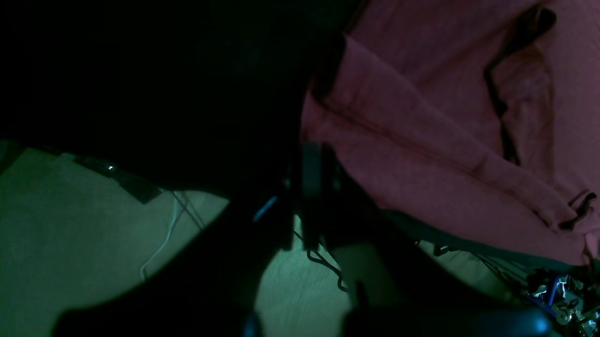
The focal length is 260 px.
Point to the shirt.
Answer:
[445,141]

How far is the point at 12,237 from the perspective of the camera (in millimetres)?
594
